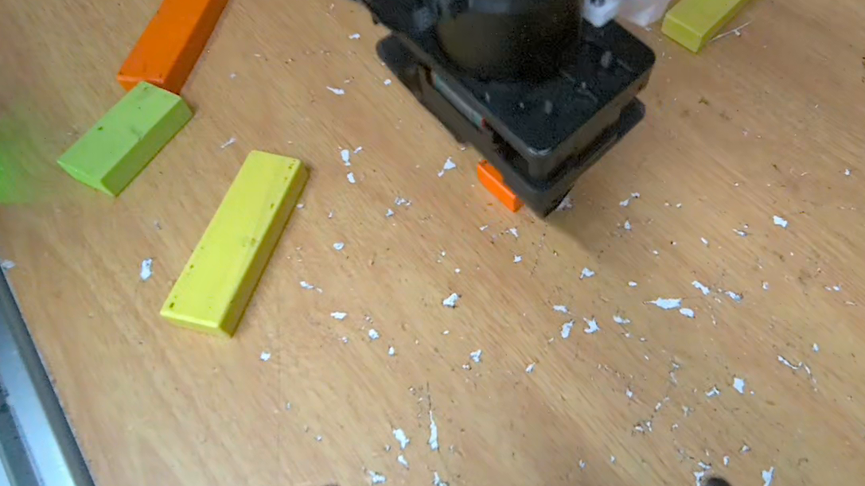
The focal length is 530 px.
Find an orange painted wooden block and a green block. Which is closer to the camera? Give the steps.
Orange painted wooden block: pixel (173, 40), depth ≈ 32.7 cm
Green block: pixel (142, 122), depth ≈ 29.4 cm
Depths: 29.4 < 32.7
Closer to the camera: green block
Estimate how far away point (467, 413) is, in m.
0.235
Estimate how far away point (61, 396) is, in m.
0.234
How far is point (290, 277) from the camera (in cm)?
26.6
